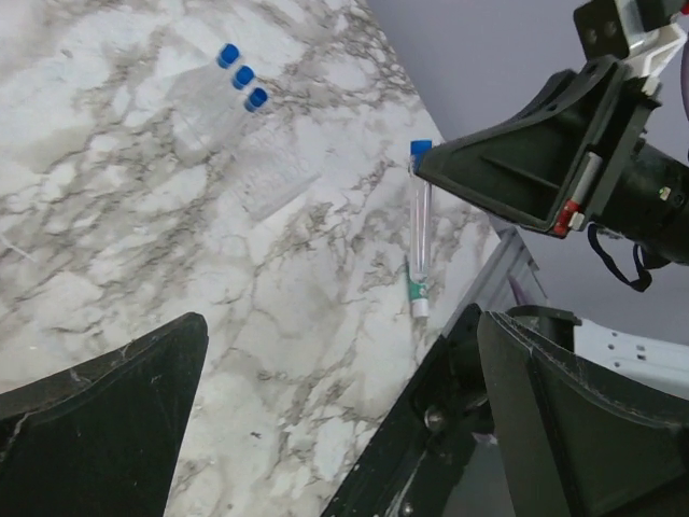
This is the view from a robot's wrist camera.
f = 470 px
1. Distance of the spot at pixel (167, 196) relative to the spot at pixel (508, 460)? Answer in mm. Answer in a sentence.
distance from the spot at pixel (508, 460) to the spot at pixel (167, 196) is roughly 340 millimetres
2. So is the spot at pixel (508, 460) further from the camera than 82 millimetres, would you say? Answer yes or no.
yes
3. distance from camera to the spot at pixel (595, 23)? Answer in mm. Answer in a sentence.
The spot at pixel (595, 23) sits 275 millimetres from the camera.
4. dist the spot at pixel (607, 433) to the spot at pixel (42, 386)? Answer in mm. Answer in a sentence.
The vector from the spot at pixel (607, 433) to the spot at pixel (42, 386) has a length of 100 millimetres.
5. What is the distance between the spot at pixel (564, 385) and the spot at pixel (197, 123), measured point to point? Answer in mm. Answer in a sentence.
The vector from the spot at pixel (564, 385) to the spot at pixel (197, 123) has a length of 391 millimetres.
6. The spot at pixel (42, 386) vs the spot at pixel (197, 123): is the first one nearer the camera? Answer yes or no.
yes
